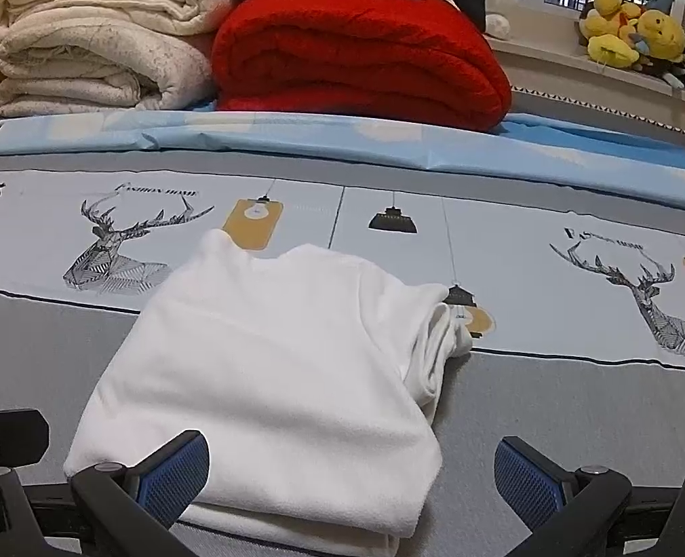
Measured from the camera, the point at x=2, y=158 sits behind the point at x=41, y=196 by 13.7 centimetres.
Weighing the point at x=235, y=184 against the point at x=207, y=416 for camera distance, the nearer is the point at x=207, y=416.
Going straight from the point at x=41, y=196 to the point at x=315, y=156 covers 43.9 centimetres.
